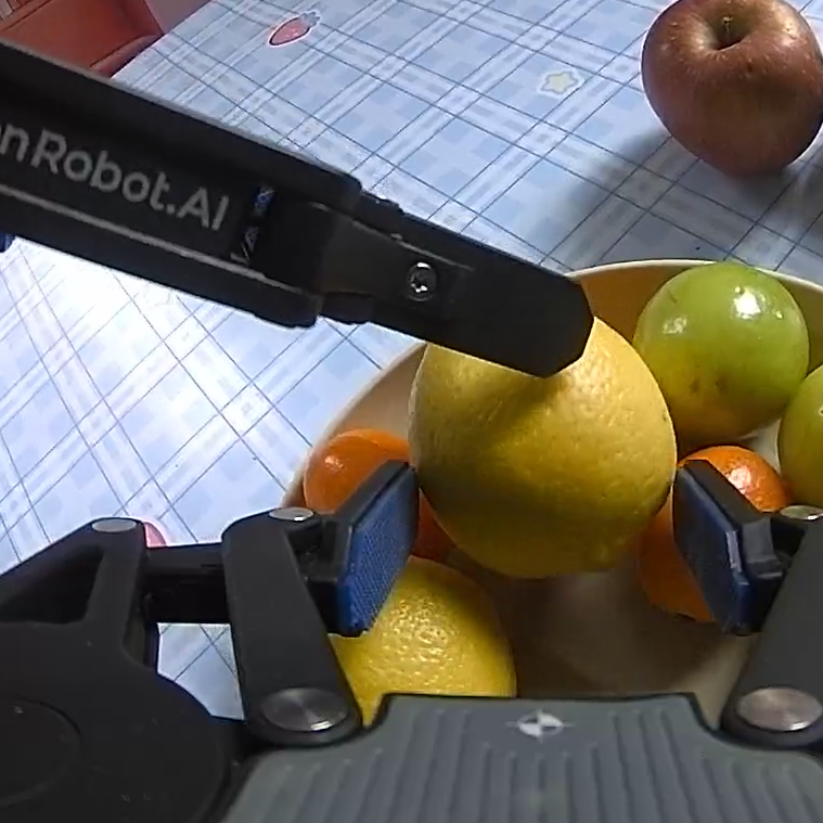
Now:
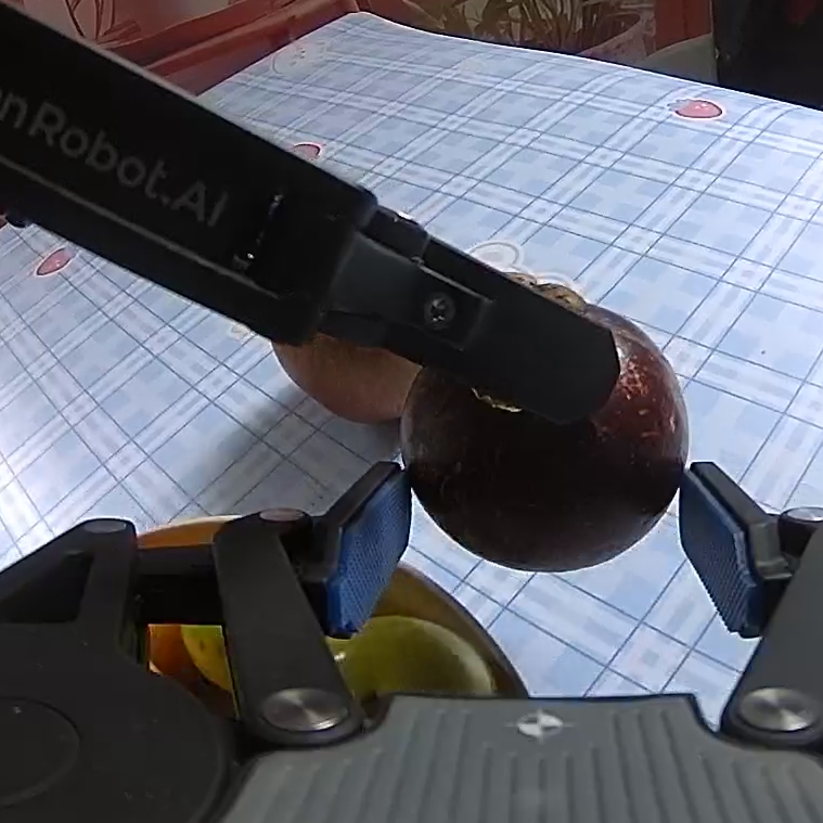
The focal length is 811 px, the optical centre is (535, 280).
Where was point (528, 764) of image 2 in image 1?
on the gripper
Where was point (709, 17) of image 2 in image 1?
out of view
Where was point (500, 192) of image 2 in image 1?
out of view
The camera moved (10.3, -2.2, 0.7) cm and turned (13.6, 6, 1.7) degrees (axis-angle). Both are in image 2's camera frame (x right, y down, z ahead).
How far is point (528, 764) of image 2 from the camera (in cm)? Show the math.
Match in image 1: it moves with the camera, so can't triangulate
Depth ≈ 5.1 cm
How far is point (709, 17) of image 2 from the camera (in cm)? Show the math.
Match in image 1: out of view, so can't triangulate
Depth ≈ 118.8 cm
